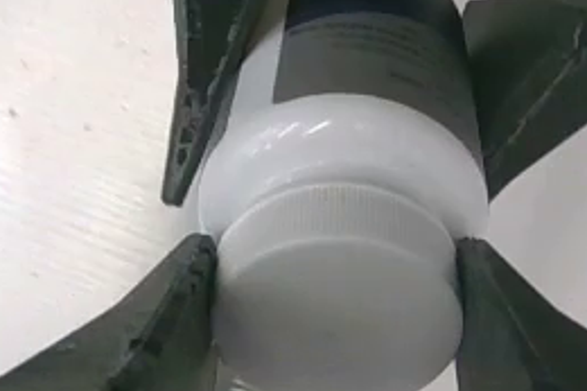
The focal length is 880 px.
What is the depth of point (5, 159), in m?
0.344
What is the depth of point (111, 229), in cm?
34.8
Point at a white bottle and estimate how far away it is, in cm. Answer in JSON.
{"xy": [342, 181], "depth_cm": 13.5}
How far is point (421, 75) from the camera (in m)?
0.152
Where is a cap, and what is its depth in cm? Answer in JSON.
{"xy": [337, 306], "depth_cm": 13.3}
